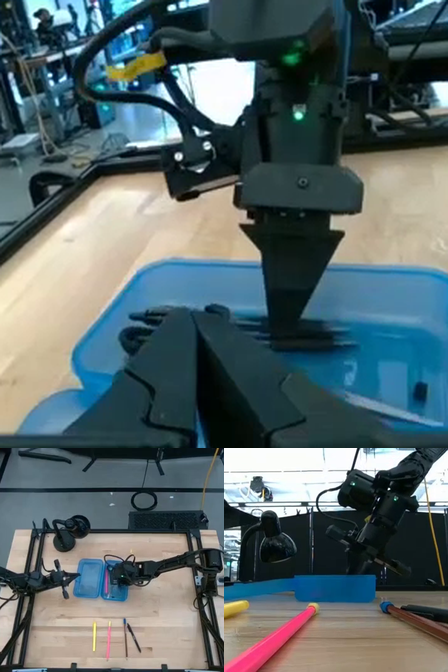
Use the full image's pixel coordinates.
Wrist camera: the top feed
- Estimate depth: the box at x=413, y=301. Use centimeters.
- That's 34.3 cm.
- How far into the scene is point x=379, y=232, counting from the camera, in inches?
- 19.0 in, roughly.
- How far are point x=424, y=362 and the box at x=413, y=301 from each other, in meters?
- Around 0.042 m, point to point.
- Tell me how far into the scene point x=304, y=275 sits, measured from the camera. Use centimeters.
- It's roughly 31.6 cm from the lens.
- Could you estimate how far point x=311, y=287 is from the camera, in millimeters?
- Roughly 319 mm from the viewpoint.
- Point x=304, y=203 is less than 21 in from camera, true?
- yes
